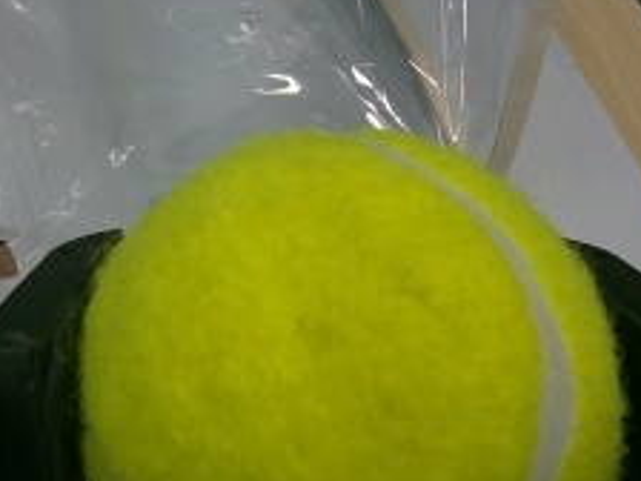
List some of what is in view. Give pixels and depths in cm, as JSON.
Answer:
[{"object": "fuzzy yellow tennis ball", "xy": [341, 367], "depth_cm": 6.2}]

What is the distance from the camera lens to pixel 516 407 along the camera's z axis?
0.209 ft

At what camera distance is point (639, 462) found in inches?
3.08

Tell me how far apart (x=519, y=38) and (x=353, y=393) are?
22.3 centimetres

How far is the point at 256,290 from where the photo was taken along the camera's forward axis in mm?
65

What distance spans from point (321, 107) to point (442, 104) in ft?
0.215

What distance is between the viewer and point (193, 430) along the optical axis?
0.062 meters

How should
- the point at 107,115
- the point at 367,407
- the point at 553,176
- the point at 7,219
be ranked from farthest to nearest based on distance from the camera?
1. the point at 553,176
2. the point at 107,115
3. the point at 7,219
4. the point at 367,407

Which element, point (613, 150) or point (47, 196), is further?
point (613, 150)

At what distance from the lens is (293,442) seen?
0.198 feet

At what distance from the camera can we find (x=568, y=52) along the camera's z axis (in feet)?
1.246

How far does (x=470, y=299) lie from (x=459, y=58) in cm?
31.4

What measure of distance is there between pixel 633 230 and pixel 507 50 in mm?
134

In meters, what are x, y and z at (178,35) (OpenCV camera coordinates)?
(-0.076, -0.110, 0.329)

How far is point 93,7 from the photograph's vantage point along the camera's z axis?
325 mm

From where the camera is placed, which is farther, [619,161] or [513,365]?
[619,161]

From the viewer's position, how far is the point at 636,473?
0.079 metres

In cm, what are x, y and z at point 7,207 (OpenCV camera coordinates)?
(-14.0, -1.5, 26.6)
